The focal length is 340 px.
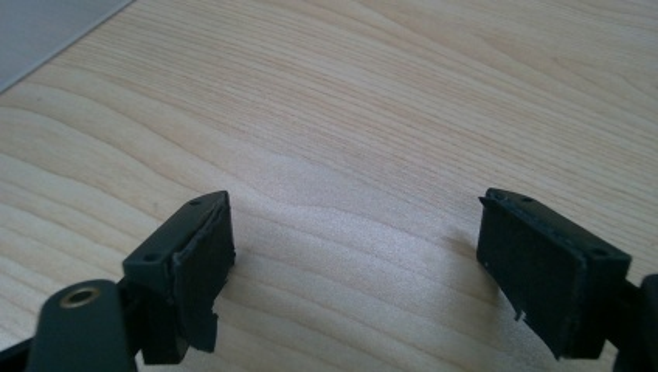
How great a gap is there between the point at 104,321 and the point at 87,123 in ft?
0.354

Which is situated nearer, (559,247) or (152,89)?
(559,247)

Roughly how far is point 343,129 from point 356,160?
0.014 m

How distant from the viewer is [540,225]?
2.71 inches

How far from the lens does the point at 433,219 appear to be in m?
0.112

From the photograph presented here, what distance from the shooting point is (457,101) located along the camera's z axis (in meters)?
0.135

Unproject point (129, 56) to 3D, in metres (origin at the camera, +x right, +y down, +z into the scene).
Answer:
(-0.087, -0.057, 0.147)

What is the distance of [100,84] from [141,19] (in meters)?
0.043

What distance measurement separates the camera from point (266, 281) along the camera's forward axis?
0.335 ft

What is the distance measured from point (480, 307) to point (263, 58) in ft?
0.414

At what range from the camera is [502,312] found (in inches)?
3.86

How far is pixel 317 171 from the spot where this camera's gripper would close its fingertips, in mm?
19

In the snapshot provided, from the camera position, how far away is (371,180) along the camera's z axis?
118 millimetres

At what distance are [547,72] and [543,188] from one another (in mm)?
58

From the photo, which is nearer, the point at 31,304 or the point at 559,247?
the point at 559,247

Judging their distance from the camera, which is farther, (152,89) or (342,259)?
(152,89)

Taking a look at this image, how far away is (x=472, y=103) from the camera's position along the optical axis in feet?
0.442

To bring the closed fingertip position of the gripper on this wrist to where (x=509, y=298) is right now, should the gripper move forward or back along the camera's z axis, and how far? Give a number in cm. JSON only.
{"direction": "back", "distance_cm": 3.4}

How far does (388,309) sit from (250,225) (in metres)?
0.050

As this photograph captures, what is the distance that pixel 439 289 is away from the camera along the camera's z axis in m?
0.101

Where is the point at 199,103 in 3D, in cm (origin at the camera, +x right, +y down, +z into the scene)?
(-5.1, -3.3, 13.4)

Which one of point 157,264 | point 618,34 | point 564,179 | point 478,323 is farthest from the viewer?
point 618,34

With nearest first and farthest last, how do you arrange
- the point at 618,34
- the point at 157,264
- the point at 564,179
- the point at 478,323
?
the point at 157,264 < the point at 478,323 < the point at 564,179 < the point at 618,34

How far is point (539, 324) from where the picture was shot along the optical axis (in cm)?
6.9

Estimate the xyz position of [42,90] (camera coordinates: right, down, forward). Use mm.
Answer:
(-117, -39, 137)

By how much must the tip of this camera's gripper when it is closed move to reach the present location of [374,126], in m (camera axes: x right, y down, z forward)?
(0.009, -0.029, 0.017)

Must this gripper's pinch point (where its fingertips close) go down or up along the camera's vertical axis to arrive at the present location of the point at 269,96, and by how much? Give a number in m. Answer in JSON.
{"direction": "up", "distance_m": 0.042}
